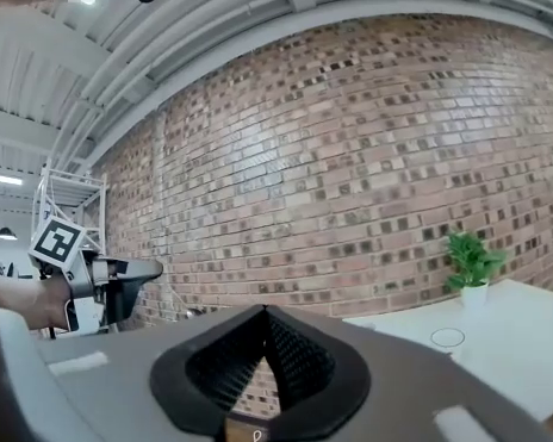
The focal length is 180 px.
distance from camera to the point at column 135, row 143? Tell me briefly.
Somewhere near 123.8 cm.

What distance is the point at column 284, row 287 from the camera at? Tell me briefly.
Looks like 76.7 cm.

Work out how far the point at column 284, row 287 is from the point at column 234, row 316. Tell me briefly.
roughly 72.0 cm

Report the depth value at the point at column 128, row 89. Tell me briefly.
Roughly 104.3 cm.

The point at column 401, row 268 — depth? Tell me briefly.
Somewhere near 62.6 cm.

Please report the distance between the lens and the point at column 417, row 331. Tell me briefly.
Roughly 45.1 cm.

